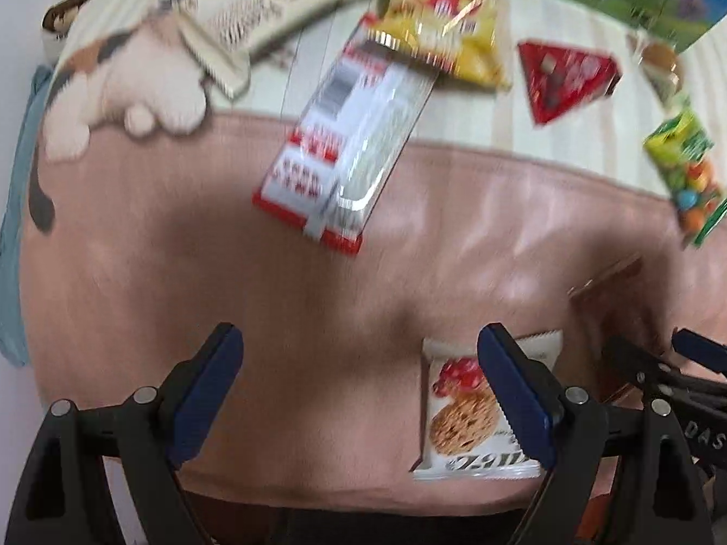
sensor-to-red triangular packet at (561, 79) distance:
6.4 in.
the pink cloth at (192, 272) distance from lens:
6.9 in.
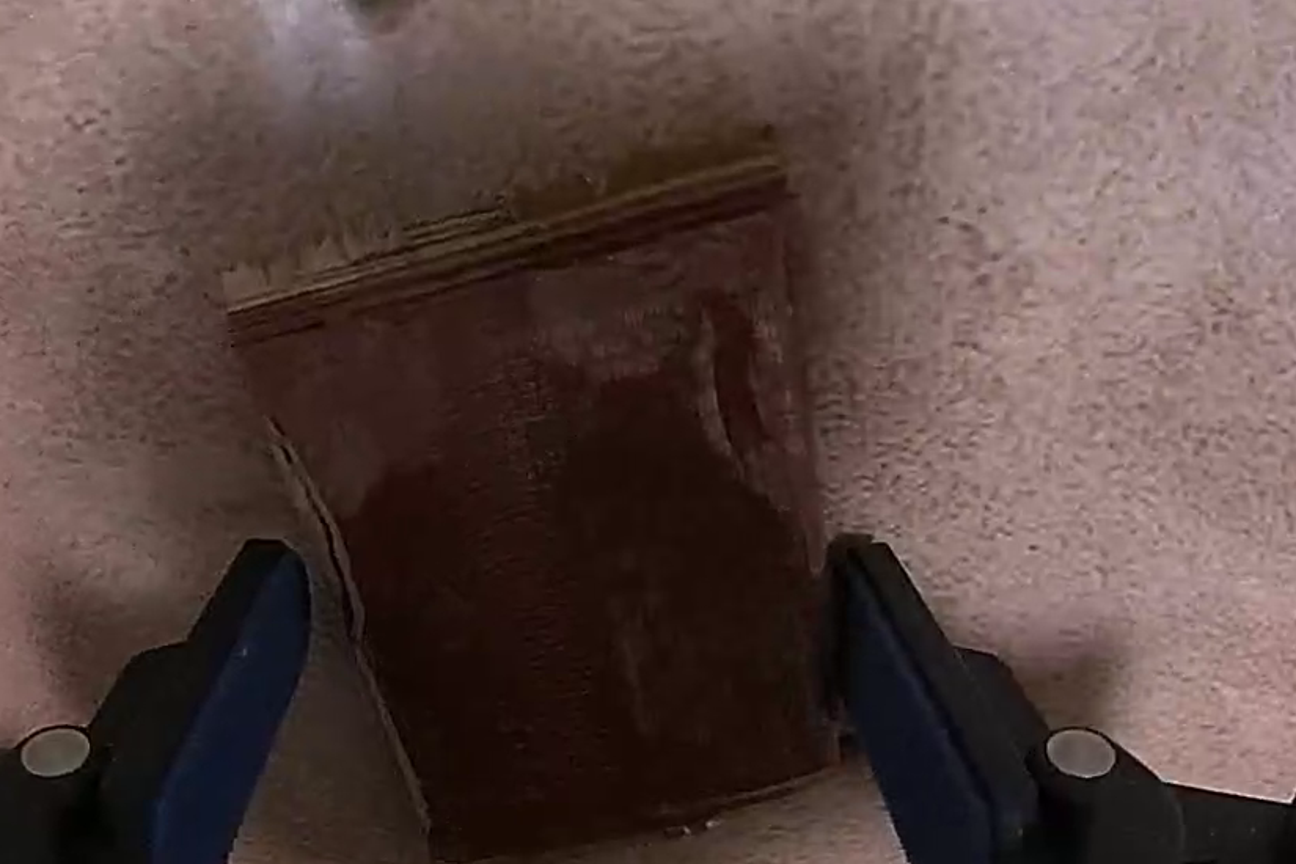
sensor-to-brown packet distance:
4.4 in.
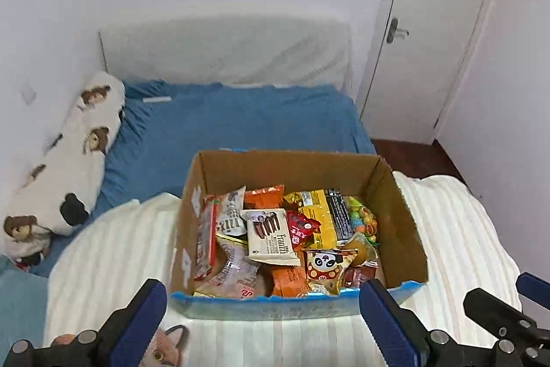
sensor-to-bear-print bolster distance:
33.6 in.
